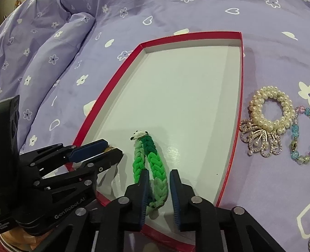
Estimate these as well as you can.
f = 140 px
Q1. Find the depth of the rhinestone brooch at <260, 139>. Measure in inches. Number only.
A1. 4.3

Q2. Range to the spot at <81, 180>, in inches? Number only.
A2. 4.4

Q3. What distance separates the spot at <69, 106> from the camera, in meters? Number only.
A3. 0.310

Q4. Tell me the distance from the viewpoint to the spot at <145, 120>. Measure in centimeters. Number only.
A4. 18.6

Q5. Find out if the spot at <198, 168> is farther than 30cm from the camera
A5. no

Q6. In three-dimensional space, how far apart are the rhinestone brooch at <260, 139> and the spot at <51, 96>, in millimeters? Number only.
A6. 590

